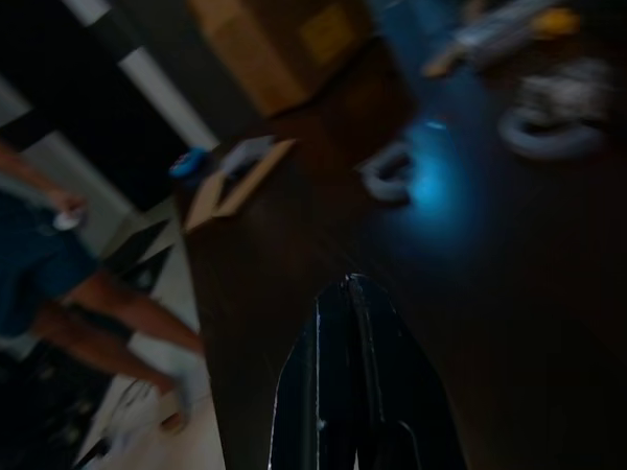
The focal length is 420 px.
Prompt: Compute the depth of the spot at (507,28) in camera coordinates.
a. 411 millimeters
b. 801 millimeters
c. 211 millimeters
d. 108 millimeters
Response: a

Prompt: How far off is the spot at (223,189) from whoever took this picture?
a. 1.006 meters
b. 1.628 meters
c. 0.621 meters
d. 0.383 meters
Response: c

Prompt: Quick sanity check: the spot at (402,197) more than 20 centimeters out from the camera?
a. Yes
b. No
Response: a

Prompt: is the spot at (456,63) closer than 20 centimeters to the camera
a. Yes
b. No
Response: b

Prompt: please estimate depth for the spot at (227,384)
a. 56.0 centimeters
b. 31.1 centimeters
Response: b

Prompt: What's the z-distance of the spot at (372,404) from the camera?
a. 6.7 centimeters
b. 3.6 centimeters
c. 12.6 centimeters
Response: a

